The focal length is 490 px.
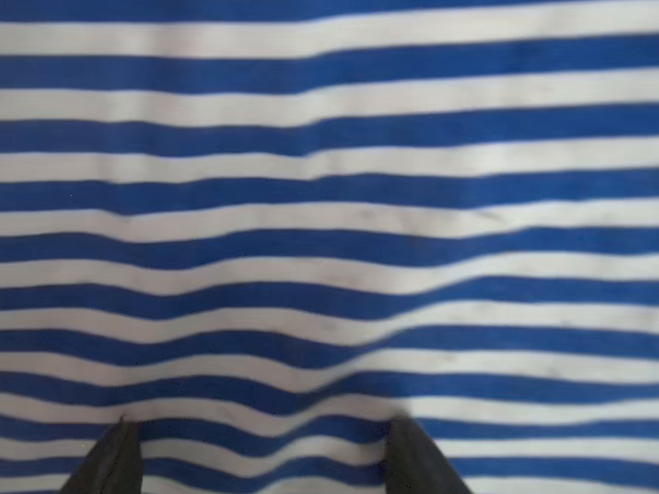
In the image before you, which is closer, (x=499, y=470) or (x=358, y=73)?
(x=358, y=73)

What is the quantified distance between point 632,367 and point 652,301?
0.013 m

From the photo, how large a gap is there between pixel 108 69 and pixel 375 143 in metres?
0.044

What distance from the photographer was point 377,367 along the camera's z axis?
97mm

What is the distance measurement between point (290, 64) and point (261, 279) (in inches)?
1.38

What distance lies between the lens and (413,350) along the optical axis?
0.315 feet

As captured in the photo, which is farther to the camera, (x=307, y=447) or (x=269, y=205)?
(x=307, y=447)

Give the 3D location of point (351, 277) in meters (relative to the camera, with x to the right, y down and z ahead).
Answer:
(0.003, 0.005, 0.089)

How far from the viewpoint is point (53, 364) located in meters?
0.090

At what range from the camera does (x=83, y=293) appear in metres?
0.085

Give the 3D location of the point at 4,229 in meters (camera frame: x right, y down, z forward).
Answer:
(-0.057, -0.003, 0.078)

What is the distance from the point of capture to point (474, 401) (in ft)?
0.334

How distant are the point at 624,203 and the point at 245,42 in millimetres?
65

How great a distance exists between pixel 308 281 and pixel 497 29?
4.8cm

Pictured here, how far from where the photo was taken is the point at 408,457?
90mm

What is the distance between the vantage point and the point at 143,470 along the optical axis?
102 mm

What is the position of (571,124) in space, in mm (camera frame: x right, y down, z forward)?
(36, -18, 80)

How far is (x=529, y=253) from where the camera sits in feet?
0.293

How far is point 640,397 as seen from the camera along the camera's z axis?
0.104m

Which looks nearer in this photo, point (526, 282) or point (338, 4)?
point (338, 4)

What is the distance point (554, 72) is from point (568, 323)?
42mm
